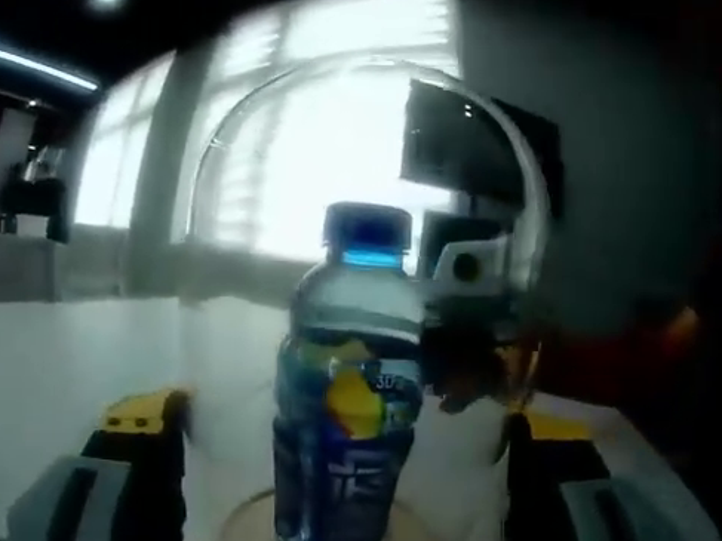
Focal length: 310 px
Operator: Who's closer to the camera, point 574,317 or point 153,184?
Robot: Point 574,317
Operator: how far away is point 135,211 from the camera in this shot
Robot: 2.00 m
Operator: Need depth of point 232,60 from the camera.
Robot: 1.80 m
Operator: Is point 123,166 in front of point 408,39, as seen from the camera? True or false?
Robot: False
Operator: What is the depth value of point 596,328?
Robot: 0.97 m
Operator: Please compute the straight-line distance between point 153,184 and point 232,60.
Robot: 1.11 m
